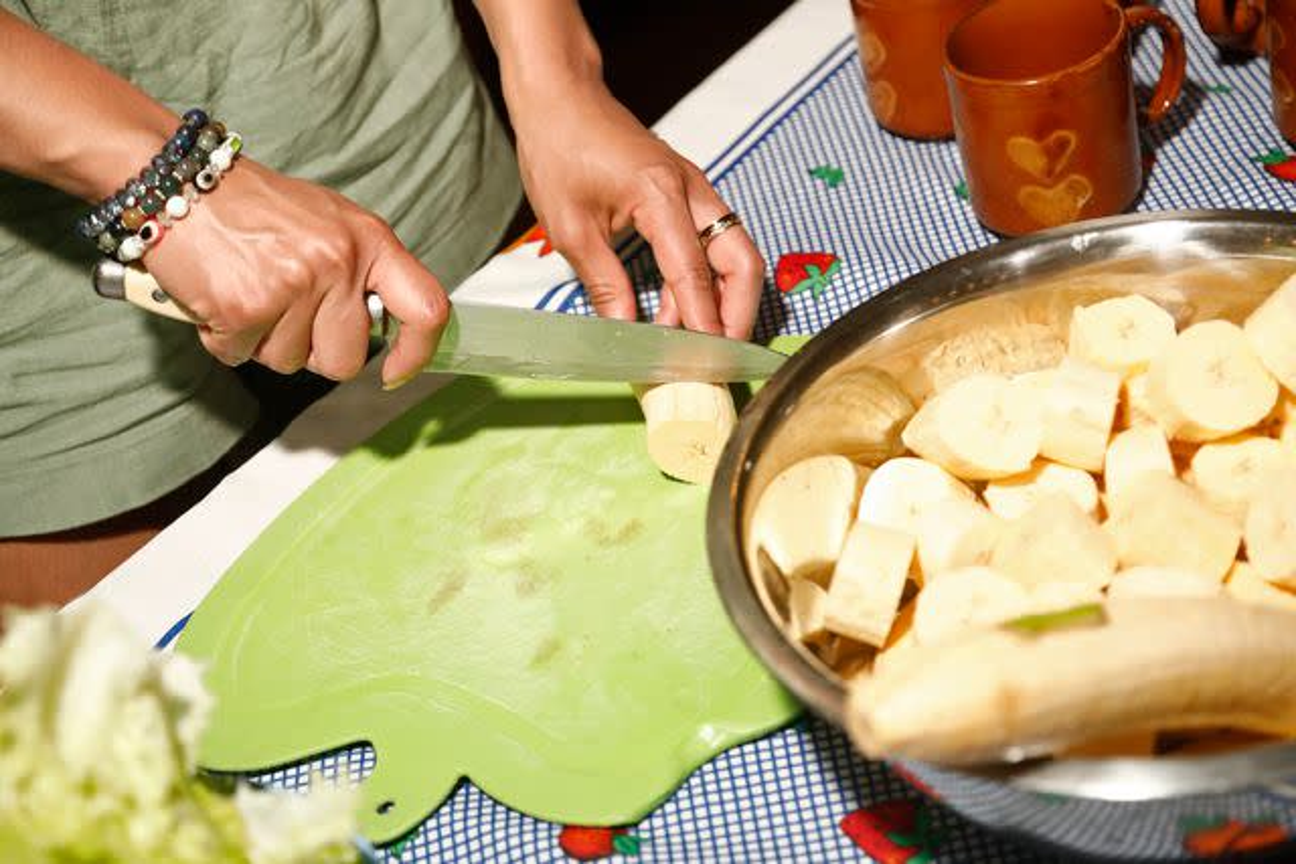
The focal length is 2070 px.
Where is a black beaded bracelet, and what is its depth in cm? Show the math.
Position in the image: (152, 181)
Edge pixels: (92, 241), (215, 122)
Size in pixels = √((215 − 92)² + (241 − 122)²) = 171 px
Physical size ≈ 7.1 cm
Depth = focal length × physical size ÷ size in pixels = 2070 × 7.1 ÷ 171 = 85.9 cm
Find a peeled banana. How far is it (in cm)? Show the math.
Position in the image: (687, 427)
Edge pixels: (677, 383), (699, 482)
Size in pixels = √((699 − 677)² + (482 − 383)²) = 101 px
Physical size ≈ 4.3 cm
Depth = focal length × physical size ÷ size in pixels = 2070 × 4.3 ÷ 101 = 88.1 cm
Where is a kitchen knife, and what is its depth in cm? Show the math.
Position in the image: (525, 338)
Edge pixels: (100, 290), (774, 369)
Size in pixels = √((774 − 100)² + (369 − 290)²) = 679 px
Physical size ≈ 28.9 cm
Depth = focal length × physical size ÷ size in pixels = 2070 × 28.9 ÷ 679 = 88.1 cm
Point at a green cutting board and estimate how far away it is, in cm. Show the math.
Position in the image: (489, 616)
Edge pixels: (185, 634), (719, 610)
Size in pixels = √((719 − 185)² + (634 − 610)²) = 535 px
Physical size ≈ 22.4 cm
Depth = focal length × physical size ÷ size in pixels = 2070 × 22.4 ÷ 535 = 86.7 cm
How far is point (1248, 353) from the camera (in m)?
0.771
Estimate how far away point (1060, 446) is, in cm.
78.4
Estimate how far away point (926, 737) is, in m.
0.626
